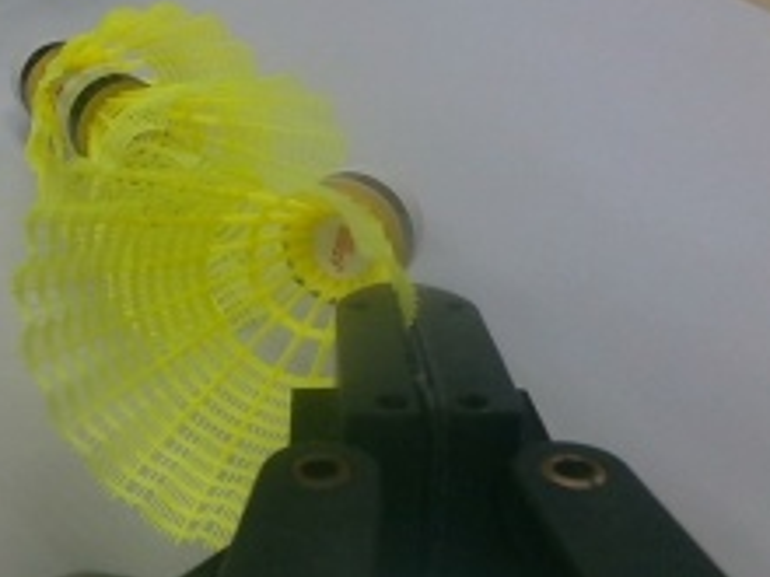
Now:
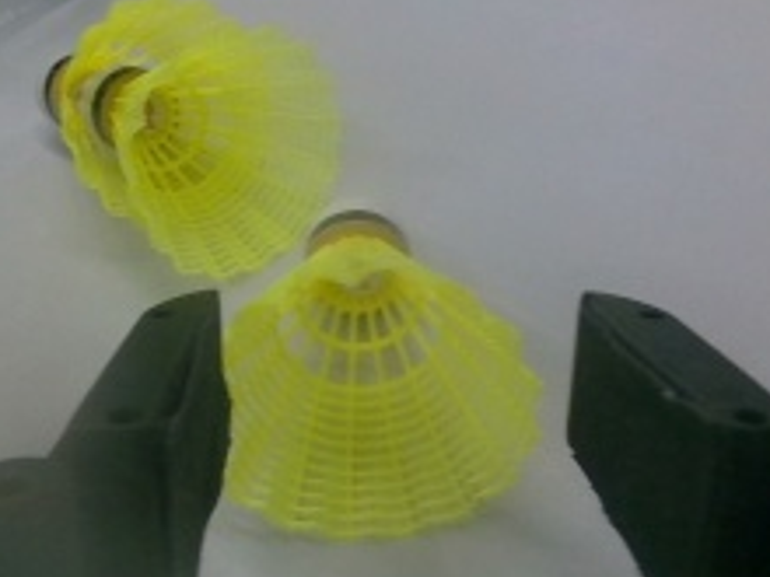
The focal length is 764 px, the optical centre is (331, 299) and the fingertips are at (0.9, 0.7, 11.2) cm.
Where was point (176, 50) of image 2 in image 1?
[175, 61]
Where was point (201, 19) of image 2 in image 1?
[208, 38]
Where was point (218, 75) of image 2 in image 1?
[218, 106]
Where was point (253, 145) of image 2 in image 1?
[241, 179]
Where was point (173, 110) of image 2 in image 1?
[161, 134]
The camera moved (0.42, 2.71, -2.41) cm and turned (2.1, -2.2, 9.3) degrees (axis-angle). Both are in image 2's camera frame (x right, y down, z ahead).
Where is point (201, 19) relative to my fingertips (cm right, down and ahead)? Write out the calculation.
In image 1: (208, 38)
Lens distortion: small
Corrected for the turn = (208, 38) rotated by (-2.1, 2.2, -9.3) degrees = (201, 91)
Disparity in y = 91 − 19 = 72 px
Pixels from centre = 91 − 299 = -208 px
Depth = (focal length × move down − pixels from centre × move ahead) / disparity = (764 × 2.71 − (-208) × (-2.41)) / 72 = (2070.44 − 501.28) / 72 = 1569.16 / 72 = 21.8 cm
Right of the camera = (x − centre x) × depth / focal length = (201 − 331) × 21.8 / 764 = -3.7 cm
Down from the camera = (y − centre y) × depth / focal length = (19 − 299) × 21.8 / 764 = -8.0 cm
Offset = (right, down, depth) − fingertips = (-3.7, -8.0, 21.8) − (0.9, 0.7, 11.2) = (-4.6, -8.7, 10.6) cm
Between the fingers? no
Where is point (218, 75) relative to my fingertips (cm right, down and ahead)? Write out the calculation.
In image 1: (218, 106)
Lens distortion: small
Corrected for the turn = (218, 106) rotated by (-2.1, 2.2, -9.3) degrees = (222, 154)
Disparity in y = 154 − 75 = 79 px
Pixels from centre = 154 − 299 = -145 px
Depth = (focal length × move down − pixels from centre × move ahead) / disparity = (764 × 2.71 − (-145) × (-2.41)) / 79 = (2070.44 − 349.45) / 79 = 1720.99 / 79 = 21.8 cm
Right of the camera = (x − centre x) × depth / focal length = (218 − 331) × 21.8 / 764 = -3.2 cm
Down from the camera = (y − centre y) × depth / focal length = (75 − 299) × 21.8 / 764 = -6.4 cm
Offset = (right, down, depth) − fingertips = (-3.2, -6.4, 21.8) − (0.9, 0.7, 11.2) = (-4.1, -7.1, 10.6) cm
Between the fingers? no
